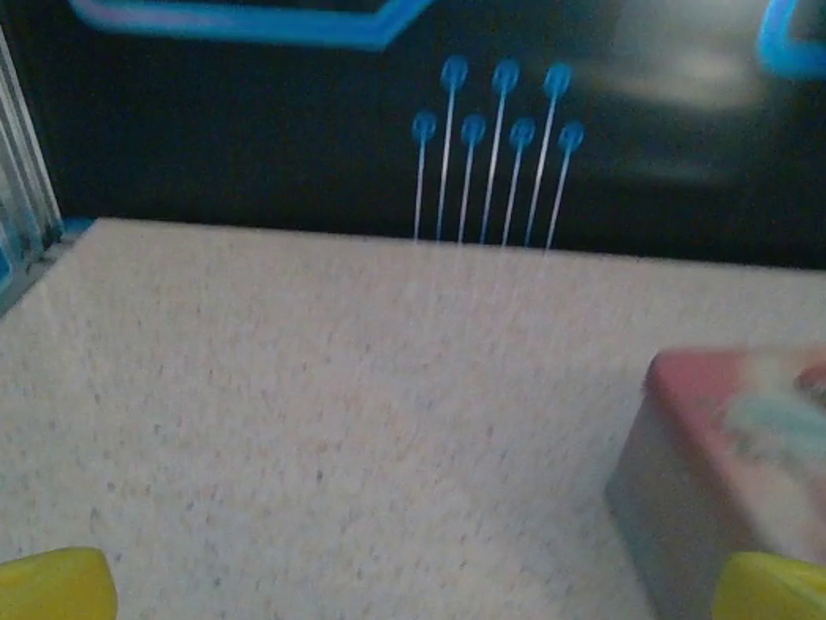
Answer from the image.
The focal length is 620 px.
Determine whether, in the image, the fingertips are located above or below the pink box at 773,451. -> below
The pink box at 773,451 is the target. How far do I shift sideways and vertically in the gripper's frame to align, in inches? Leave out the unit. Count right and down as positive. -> [+5.0, +2.1]
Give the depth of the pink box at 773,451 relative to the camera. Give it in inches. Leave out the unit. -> 8.4
